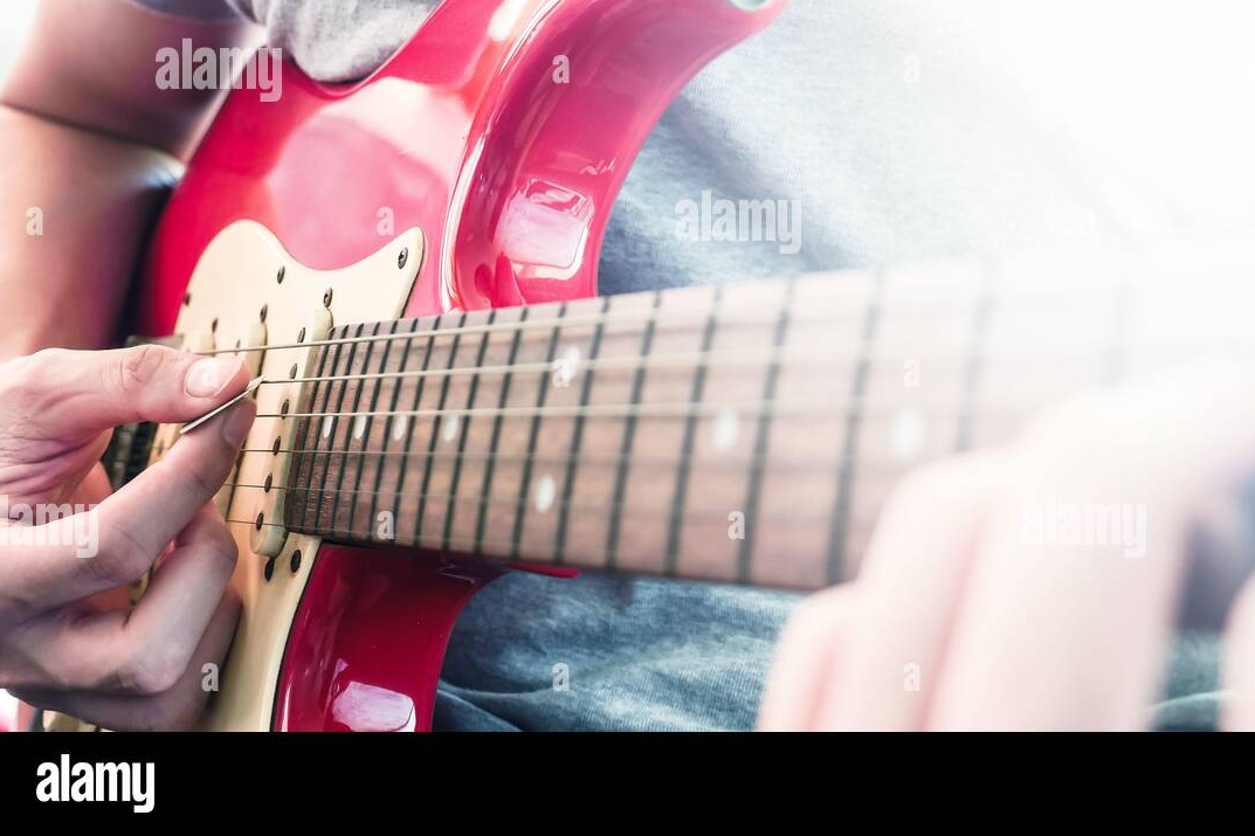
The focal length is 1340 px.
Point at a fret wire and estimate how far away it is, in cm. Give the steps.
Location: (850, 435)
Edges: (829, 578), (878, 270)
Span in the image = sqrt((878 - 829)^2 + (578 - 270)^2) = 312 px
True span: about 5.7 cm
Depth = focal length * true span / span in the image = 1340 * 5.7 / 312 = 24.5 cm
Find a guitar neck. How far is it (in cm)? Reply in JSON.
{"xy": [742, 407], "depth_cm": 26.4}
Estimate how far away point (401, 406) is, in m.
0.359
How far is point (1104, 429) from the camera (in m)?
0.215
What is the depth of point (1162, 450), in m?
0.209
